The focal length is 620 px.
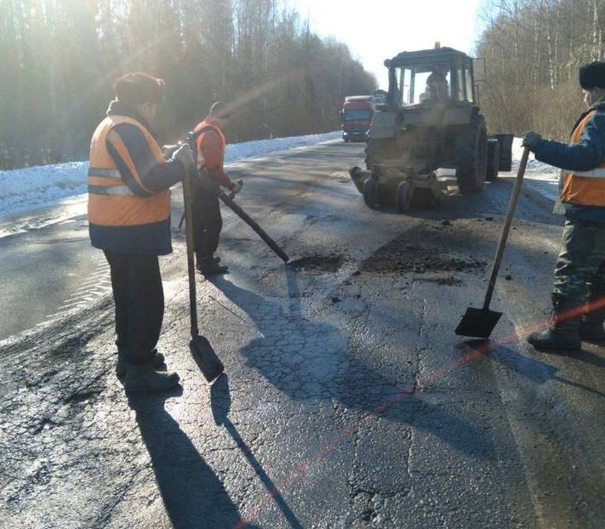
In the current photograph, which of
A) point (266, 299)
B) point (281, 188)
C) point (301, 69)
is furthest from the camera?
point (301, 69)

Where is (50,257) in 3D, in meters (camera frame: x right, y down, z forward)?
(-2.97, -0.09, 7.24)

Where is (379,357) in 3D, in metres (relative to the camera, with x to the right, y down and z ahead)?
(0.52, 0.63, 4.12)

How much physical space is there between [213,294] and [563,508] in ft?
12.2

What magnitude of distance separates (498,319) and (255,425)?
78.1 inches

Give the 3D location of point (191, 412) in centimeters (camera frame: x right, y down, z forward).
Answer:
(-62, 84, 346)

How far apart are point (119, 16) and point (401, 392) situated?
1306 inches

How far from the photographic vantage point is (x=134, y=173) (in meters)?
3.49

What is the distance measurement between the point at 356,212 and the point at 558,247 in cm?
347

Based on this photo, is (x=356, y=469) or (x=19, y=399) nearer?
(x=356, y=469)

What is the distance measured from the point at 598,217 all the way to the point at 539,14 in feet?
117

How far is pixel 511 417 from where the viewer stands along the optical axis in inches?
130

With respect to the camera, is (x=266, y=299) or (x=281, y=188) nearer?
(x=266, y=299)

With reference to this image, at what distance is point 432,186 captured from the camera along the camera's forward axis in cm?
977

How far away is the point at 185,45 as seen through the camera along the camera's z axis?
115 ft

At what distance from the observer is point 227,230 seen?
850 centimetres

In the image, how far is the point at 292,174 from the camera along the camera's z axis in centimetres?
1590

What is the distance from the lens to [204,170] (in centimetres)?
628

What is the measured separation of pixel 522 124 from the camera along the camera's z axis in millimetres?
27841

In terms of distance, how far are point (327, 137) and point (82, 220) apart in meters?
33.6

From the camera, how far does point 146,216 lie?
367 cm

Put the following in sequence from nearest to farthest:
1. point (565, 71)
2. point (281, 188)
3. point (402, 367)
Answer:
point (402, 367)
point (281, 188)
point (565, 71)

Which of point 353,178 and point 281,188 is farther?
point 281,188
